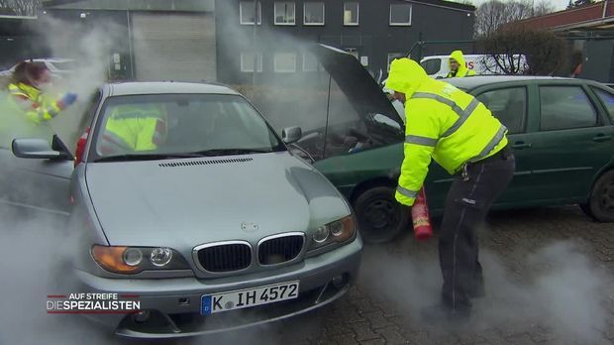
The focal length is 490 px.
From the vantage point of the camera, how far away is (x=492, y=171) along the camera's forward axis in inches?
116

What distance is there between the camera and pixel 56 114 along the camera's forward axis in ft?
16.1

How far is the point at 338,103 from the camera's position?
512cm

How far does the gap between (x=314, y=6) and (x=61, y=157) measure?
1057 inches

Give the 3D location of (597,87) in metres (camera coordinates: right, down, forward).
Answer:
(2.93, -0.85, 4.91)

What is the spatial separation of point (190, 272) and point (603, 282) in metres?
3.08

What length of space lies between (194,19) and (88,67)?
19703 millimetres

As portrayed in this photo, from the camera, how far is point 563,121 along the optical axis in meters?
4.67

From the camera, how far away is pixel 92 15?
16312mm

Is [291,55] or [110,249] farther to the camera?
[291,55]

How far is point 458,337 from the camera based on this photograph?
9.70 feet

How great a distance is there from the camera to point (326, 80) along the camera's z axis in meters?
5.21

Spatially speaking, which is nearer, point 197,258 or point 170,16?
point 197,258

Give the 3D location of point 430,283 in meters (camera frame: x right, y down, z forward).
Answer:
(0.93, 0.84, 3.69)

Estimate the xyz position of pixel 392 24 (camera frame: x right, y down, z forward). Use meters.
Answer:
(5.12, -8.85, 29.14)

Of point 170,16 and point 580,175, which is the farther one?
point 170,16

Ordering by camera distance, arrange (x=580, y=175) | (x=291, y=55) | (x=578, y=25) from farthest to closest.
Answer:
(x=291, y=55) → (x=578, y=25) → (x=580, y=175)

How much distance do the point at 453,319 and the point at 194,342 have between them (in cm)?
160

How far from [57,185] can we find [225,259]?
2.22 meters

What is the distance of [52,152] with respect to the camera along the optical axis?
369 centimetres

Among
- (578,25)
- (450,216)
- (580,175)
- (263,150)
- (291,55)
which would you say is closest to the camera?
(450,216)

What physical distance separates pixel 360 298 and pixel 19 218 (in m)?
3.04

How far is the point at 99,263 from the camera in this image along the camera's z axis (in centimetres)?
245
